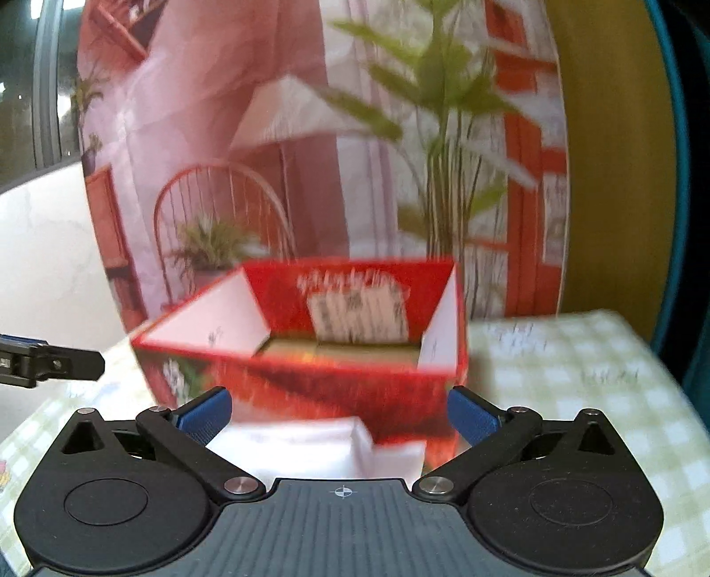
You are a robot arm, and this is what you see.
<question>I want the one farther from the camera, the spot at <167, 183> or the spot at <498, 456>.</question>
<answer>The spot at <167, 183></answer>
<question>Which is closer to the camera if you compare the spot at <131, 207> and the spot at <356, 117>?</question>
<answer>The spot at <356, 117></answer>
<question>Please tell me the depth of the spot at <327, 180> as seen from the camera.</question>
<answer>0.550 m</answer>
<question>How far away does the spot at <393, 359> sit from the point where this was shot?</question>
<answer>0.418 m</answer>
